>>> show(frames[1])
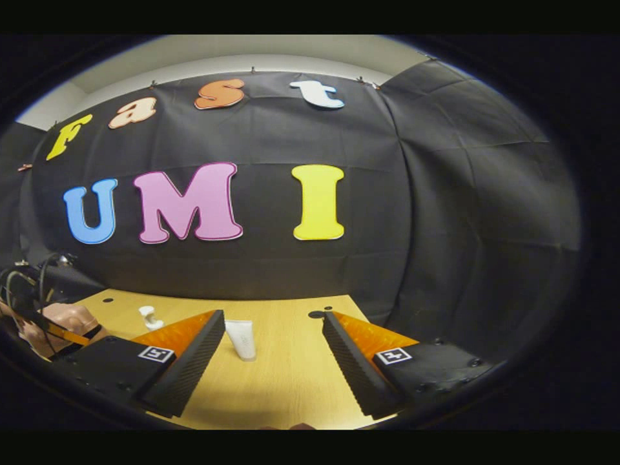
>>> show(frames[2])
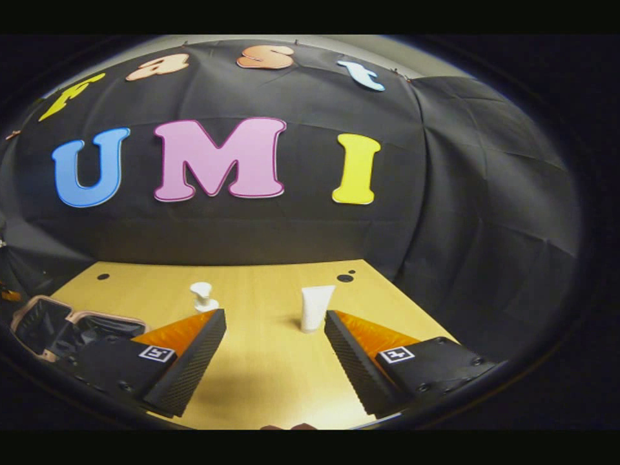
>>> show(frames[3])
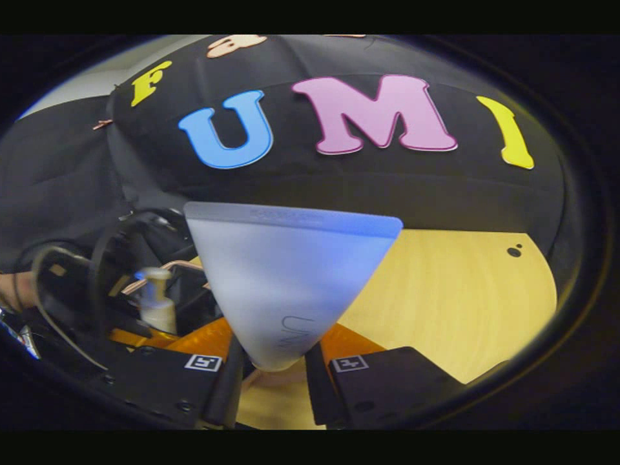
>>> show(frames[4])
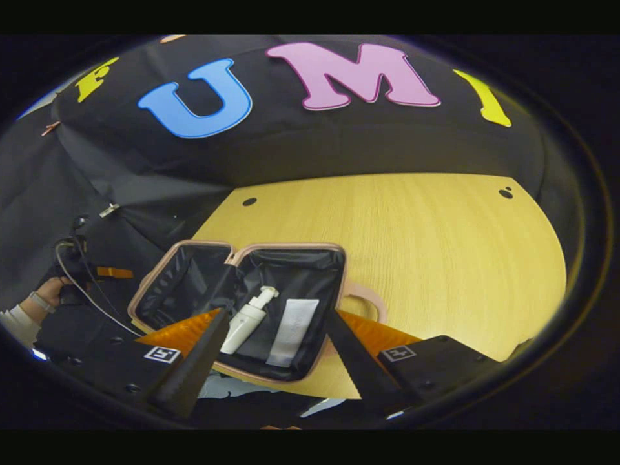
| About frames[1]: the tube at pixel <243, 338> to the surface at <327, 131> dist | 730 millimeters. |
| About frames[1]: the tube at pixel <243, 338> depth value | 318 millimeters. |
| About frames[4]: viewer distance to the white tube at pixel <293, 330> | 278 millimeters. |
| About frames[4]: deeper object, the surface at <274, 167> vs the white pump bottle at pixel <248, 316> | The surface at <274, 167>. |
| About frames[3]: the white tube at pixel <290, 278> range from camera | 59 millimeters. |
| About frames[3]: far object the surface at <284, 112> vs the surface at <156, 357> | The surface at <284, 112>. |
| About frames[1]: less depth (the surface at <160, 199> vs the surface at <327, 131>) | The surface at <160, 199>. |
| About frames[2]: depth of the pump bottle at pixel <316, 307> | 352 millimeters. |
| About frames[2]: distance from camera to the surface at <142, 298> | 341 millimeters. |
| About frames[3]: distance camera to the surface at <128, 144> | 407 millimeters. |
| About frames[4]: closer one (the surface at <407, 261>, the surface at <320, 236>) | The surface at <407, 261>. |
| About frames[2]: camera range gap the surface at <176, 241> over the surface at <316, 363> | 233 millimeters. |
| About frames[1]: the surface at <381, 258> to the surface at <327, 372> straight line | 526 millimeters. |
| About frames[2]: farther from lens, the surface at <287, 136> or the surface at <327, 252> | The surface at <327, 252>. |
